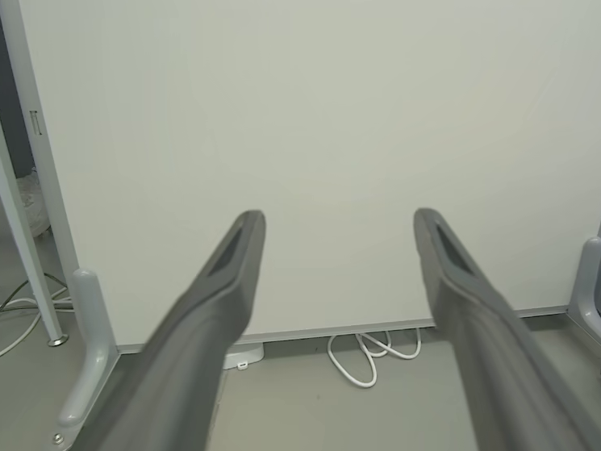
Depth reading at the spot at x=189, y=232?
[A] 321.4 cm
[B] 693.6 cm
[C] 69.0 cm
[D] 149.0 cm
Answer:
[C]
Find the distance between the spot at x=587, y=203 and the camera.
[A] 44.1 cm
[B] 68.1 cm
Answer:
[B]
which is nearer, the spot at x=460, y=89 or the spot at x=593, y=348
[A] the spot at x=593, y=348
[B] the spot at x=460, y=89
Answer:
[B]
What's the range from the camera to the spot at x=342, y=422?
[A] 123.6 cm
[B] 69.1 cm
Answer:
[B]
